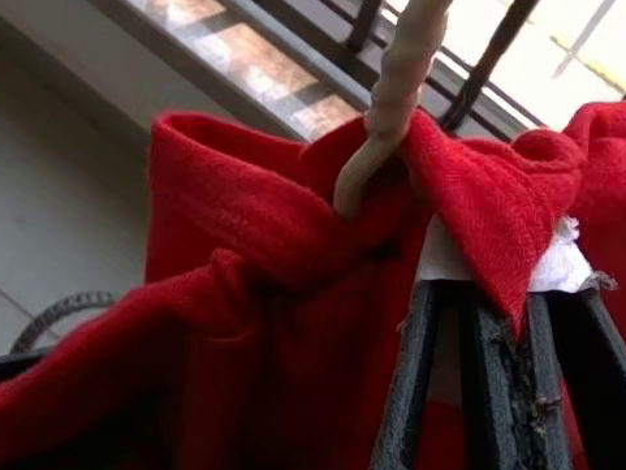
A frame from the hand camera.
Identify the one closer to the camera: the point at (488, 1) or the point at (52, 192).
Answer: The point at (488, 1), by the look of it.
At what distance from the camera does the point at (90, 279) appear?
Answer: 1.067 m, roughly.
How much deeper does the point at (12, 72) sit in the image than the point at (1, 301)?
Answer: Just about 0.156 m.
